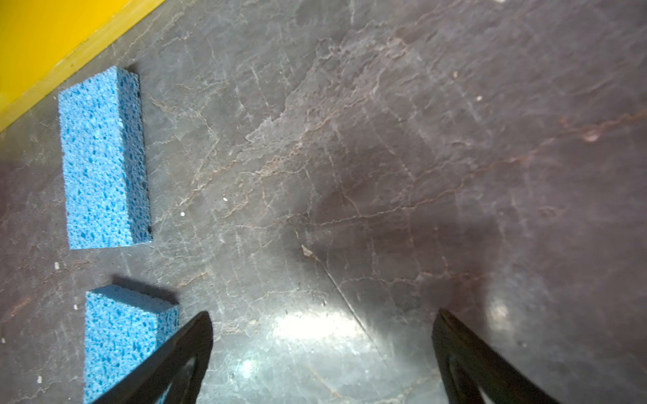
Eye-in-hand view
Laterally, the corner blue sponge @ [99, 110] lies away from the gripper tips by 157 millimeters to the left.
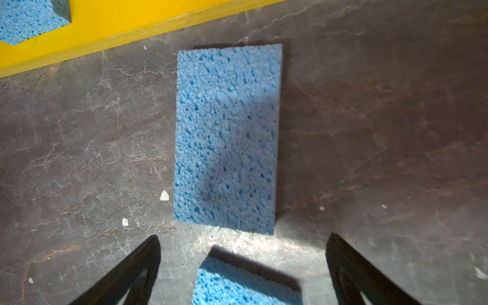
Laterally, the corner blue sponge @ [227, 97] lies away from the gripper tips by 7 millimeters to the left.
